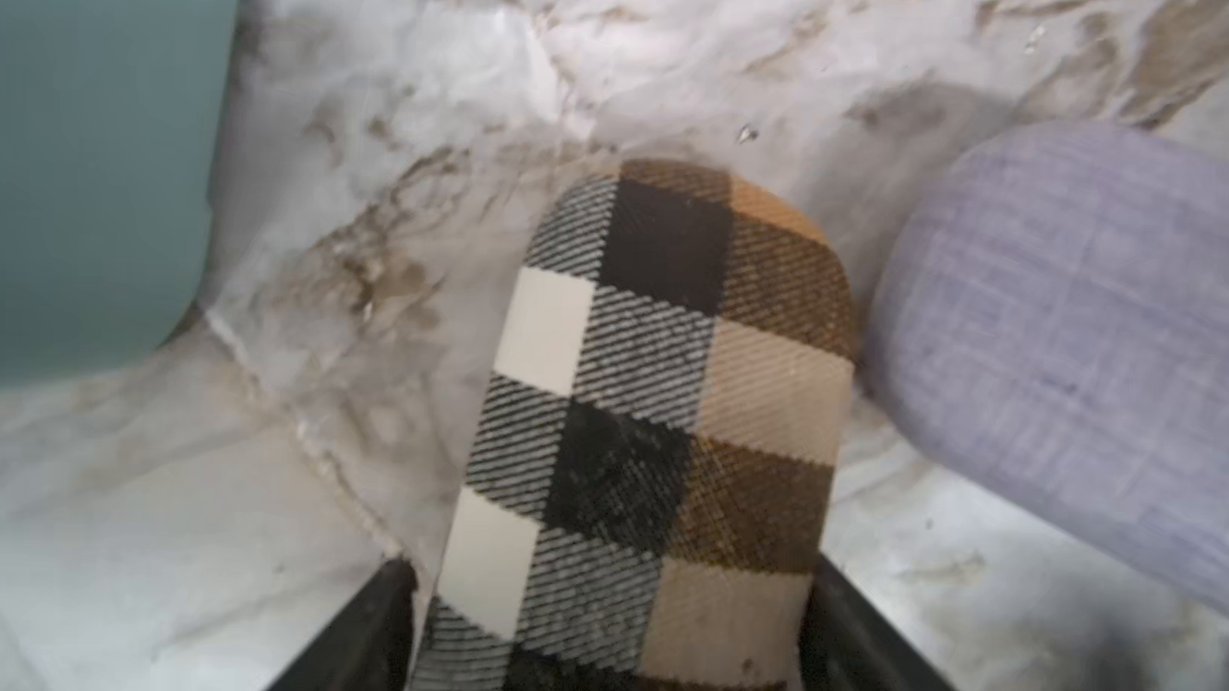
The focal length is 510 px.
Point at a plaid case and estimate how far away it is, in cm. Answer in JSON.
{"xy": [617, 607], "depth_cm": 7.0}
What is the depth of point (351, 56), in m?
0.12
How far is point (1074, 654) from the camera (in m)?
0.10
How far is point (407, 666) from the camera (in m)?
0.09
